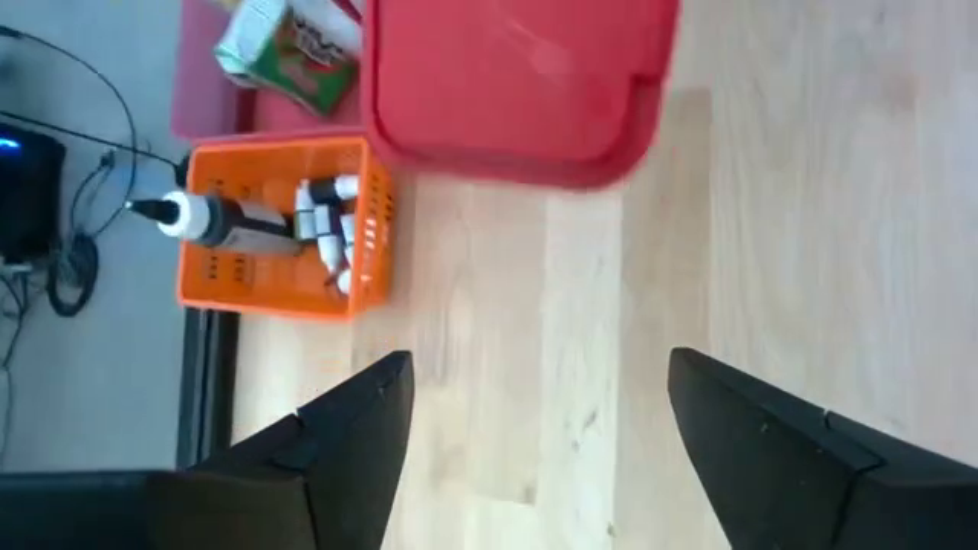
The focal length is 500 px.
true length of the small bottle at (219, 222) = 102 mm
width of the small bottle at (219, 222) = 32 mm
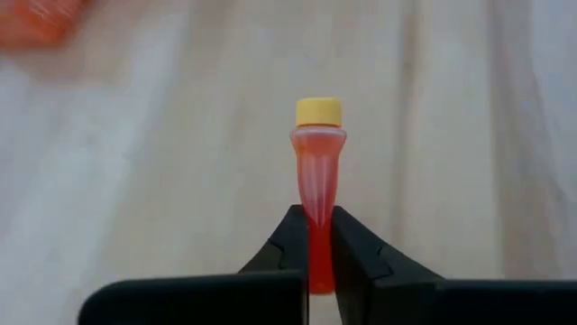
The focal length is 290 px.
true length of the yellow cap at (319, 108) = 15 mm
